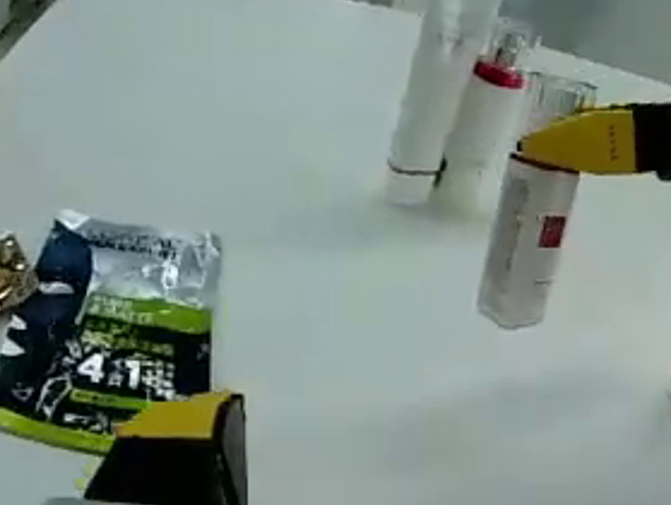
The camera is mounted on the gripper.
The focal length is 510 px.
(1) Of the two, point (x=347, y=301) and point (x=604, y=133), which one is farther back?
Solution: point (x=347, y=301)
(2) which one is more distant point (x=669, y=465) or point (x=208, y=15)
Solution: point (x=208, y=15)
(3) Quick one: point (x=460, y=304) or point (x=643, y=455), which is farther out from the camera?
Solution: point (x=460, y=304)
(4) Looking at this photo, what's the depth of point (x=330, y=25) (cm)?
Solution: roughly 80 centimeters
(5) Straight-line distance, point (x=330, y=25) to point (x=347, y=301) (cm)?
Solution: roughly 63 centimeters
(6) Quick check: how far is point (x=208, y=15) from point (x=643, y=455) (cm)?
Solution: roughly 74 centimeters
